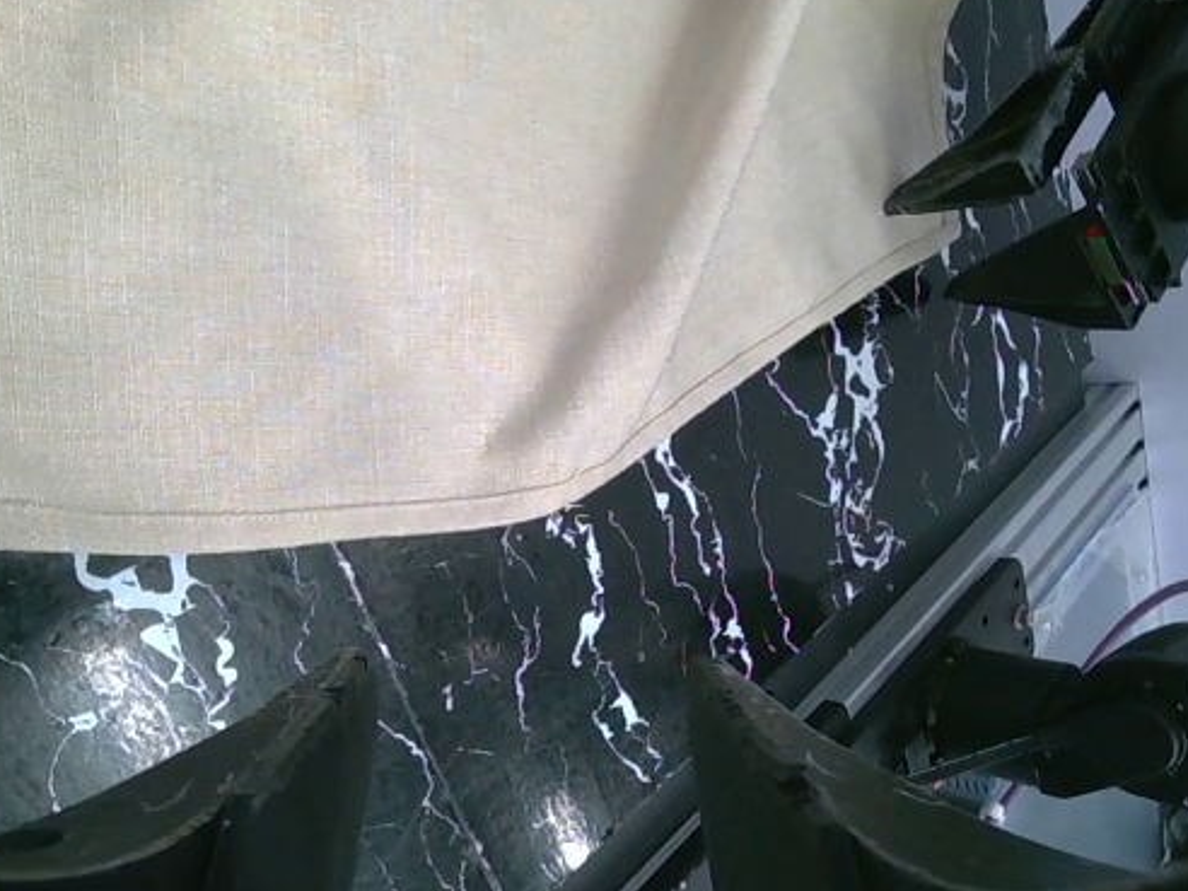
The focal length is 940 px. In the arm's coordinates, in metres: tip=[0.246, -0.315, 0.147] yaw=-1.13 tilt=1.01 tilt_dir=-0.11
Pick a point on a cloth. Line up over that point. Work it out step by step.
Cloth: at (312, 254)
Where the gripper would land: (216, 600)
Offset right in the image ≈ 0.027 m
Offset up in the image ≈ 0.095 m
Image right, in the arm's axes = (cos(yaw), sin(yaw)) = (cos(-1.13), sin(-1.13)) = (0.427, -0.904)
Image up, in the arm's axes = (-sin(yaw), cos(yaw)) = (0.904, 0.427)
Move = offset right × image right + offset up × image up = 0.027 × (0.427, -0.904) + 0.095 × (0.904, 0.427) = (0.097, 0.016) m
Goal = tip + move = (0.246, -0.315) + (0.097, 0.016) = (0.343, -0.299) m
Length of the move = √(0.097² + 0.016²) = 0.098 m
Lined up to begin with (within 0.02 m)? 0.098 ≥ 0.02, so no
